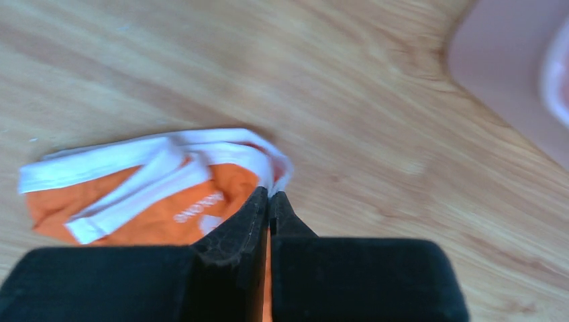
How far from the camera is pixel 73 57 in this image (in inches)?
6.46

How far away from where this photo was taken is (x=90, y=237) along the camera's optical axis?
7.20 inches

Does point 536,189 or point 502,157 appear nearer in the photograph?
point 502,157

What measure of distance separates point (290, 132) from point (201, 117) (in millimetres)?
61

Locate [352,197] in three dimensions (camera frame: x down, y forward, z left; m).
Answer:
(0.031, 0.233, -0.057)

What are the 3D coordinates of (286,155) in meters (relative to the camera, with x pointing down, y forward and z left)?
(-0.003, 0.210, -0.003)

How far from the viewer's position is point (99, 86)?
17.2cm

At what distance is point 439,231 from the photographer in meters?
0.264

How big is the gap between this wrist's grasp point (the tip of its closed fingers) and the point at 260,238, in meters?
0.068

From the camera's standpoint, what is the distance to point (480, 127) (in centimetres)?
22.9

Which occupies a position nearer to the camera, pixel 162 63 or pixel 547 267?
pixel 162 63

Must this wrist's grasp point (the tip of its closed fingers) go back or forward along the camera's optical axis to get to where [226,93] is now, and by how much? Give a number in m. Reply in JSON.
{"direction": "forward", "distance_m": 0.037}

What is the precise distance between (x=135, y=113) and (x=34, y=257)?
0.166 m

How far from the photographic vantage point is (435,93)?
211 mm

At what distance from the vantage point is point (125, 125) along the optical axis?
183mm

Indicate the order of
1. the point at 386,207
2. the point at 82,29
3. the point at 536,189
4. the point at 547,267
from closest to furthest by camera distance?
the point at 82,29, the point at 386,207, the point at 536,189, the point at 547,267

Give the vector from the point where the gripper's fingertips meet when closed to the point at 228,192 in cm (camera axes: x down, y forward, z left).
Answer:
(0.6, 5.5, 3.2)

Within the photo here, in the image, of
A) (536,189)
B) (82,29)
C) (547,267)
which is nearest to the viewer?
(82,29)

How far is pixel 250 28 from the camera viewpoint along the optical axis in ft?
0.571

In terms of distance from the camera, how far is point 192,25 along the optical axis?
0.168m

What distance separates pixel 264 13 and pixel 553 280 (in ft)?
1.364

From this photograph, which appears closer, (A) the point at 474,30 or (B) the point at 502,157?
(A) the point at 474,30

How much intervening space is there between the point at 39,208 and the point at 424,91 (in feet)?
0.886

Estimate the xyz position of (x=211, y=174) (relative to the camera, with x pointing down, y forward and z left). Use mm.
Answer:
(10, 195, 48)

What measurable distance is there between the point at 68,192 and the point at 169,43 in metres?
0.110

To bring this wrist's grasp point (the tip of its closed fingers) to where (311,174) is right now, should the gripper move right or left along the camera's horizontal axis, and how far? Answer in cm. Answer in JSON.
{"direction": "right", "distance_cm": 2.9}

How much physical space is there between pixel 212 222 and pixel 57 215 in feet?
0.314
